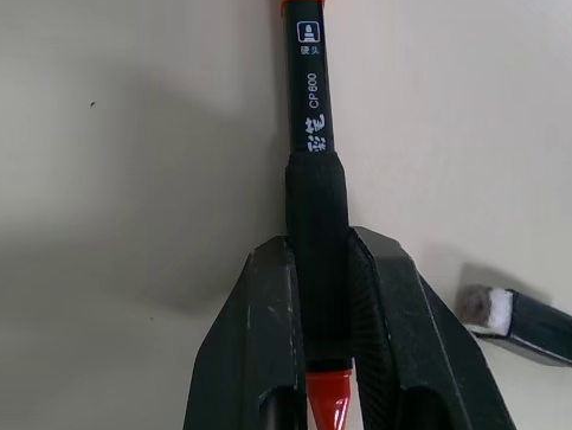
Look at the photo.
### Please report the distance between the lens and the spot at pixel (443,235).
Roughly 120mm.

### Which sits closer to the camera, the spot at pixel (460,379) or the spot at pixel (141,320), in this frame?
The spot at pixel (460,379).

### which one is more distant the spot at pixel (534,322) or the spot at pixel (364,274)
The spot at pixel (534,322).

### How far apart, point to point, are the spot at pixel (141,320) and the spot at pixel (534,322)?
Roughly 92mm.

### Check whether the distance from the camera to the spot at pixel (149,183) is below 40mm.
No.

